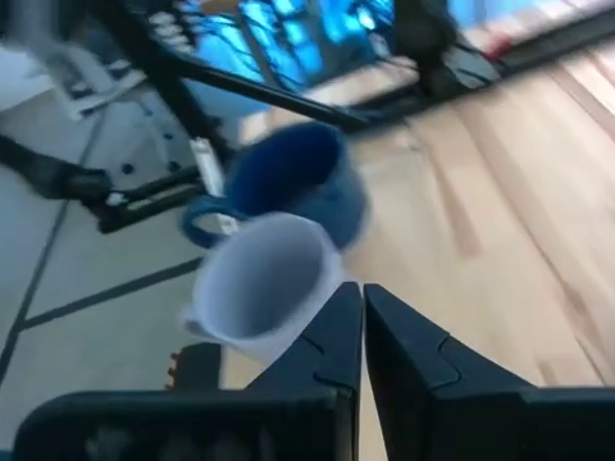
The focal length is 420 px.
[request] Depth check: which is nearer the camera, the surface at (335, 301) or the surface at (21, 71)? Format: JSON
[reply] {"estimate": "surface at (335, 301)"}
[request] distance camera the surface at (119, 194)
(Unit: centimeters) Format: JSON
[reply] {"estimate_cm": 75.2}
[request] Which is farther away in this picture, the dark blue mug seen at (295, 179) or the surface at (381, 273)? Format: JSON
[reply] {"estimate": "surface at (381, 273)"}
